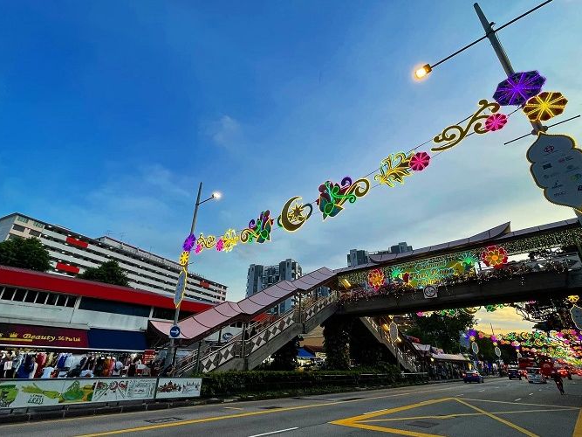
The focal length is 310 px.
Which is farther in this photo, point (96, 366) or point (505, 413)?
point (96, 366)

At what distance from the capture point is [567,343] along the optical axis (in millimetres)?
45266

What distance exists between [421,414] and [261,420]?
17.9ft

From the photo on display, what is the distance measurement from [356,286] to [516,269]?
1225 cm

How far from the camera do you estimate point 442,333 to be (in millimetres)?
51388

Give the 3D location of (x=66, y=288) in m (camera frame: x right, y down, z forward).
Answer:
(-19.23, 6.05, 26.58)

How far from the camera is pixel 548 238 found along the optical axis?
19.7 metres

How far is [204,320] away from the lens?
57.0ft

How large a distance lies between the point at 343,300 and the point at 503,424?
52.3 ft

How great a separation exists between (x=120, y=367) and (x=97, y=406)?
359 inches

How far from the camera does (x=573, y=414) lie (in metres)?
10.3

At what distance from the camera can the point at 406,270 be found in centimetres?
2227

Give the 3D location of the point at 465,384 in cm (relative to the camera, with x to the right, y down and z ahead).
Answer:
(1847, 1749, 3211)

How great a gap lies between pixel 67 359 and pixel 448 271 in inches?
961

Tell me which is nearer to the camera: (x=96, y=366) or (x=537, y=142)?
(x=537, y=142)

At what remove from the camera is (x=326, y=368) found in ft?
79.6

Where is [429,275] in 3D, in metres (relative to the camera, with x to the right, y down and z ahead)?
(9.60, 3.96, 21.02)

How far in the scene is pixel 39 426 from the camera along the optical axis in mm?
7767

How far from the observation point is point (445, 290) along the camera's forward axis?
65.0 feet

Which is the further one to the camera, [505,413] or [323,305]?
[323,305]

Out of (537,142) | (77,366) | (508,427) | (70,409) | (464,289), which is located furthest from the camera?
(464,289)

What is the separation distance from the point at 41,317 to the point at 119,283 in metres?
42.1

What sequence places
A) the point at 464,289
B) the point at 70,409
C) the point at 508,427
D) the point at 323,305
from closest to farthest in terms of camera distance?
the point at 508,427
the point at 70,409
the point at 464,289
the point at 323,305
